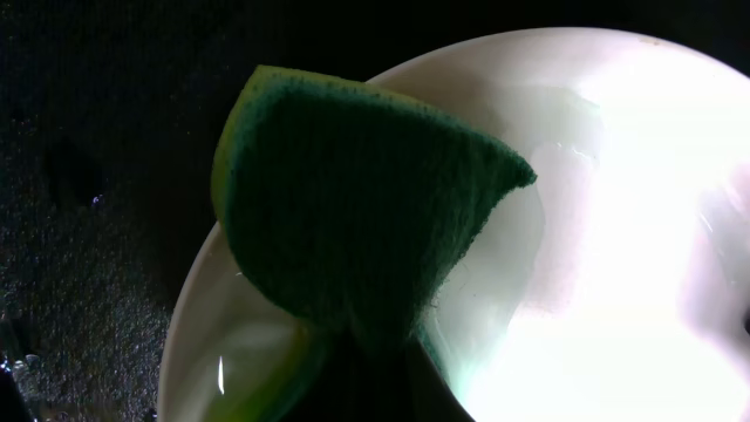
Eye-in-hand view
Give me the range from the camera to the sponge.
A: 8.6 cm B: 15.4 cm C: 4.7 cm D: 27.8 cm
A
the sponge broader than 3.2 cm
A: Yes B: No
A
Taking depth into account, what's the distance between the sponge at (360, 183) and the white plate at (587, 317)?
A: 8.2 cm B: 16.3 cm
A
